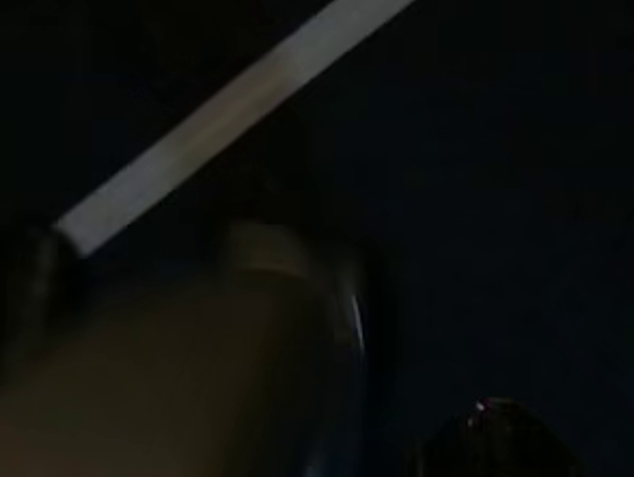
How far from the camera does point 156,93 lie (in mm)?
659

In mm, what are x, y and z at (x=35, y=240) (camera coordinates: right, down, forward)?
(-204, 2, 665)

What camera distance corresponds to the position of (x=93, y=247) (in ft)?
2.189

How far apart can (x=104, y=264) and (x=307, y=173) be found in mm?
166

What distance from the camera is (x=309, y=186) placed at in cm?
64.9

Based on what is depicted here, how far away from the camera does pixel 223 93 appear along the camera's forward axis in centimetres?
65.4

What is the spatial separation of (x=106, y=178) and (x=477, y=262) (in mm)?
281

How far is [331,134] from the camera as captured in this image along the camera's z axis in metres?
0.645

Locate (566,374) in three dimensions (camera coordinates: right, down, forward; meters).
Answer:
(0.188, 0.102, 0.635)

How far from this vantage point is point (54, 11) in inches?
25.80

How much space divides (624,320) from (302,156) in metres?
0.269

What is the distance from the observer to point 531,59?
63.9cm

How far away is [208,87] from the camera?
656 millimetres

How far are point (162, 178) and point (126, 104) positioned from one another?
0.059m

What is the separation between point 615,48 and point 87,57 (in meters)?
0.386

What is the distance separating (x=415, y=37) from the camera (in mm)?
644

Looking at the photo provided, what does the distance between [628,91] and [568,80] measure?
4.6 cm

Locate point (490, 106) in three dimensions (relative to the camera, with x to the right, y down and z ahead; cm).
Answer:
(13.0, -9.7, 64.0)
